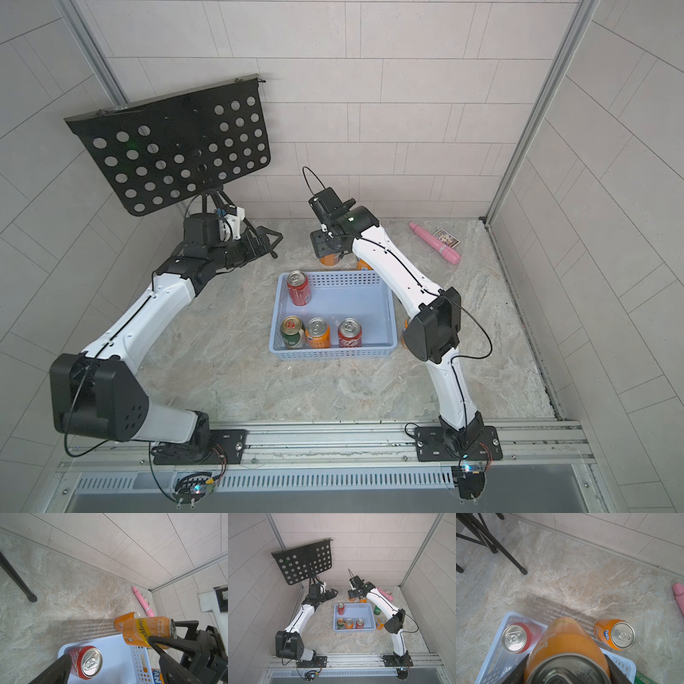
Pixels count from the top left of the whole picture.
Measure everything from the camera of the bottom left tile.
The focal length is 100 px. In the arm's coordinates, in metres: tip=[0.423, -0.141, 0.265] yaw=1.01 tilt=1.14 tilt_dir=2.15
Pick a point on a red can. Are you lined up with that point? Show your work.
Red can: pixel (85, 661)
Going straight down, the gripper lands at: (54, 658)
Gap right in the picture ≈ 0.033 m
Gap up in the picture ≈ -0.004 m
Picture right, in the arm's axes = (cos(yaw), sin(yaw)) = (cos(1.01), sin(1.01)) = (0.532, 0.847)
Picture up, in the arm's axes = (-sin(yaw), cos(yaw)) = (-0.847, 0.532)
Move = gap right × picture right + gap up × picture up = 0.033 × (0.532, 0.847) + (-0.004) × (-0.847, 0.532) = (0.021, 0.026) m
New position = tip + move = (0.423, -0.141) + (0.021, 0.026) = (0.444, -0.115) m
Length of the move = √(0.021² + 0.026²) = 0.033 m
Lined up (within 0.02 m)? 0.033 ≥ 0.02, so no
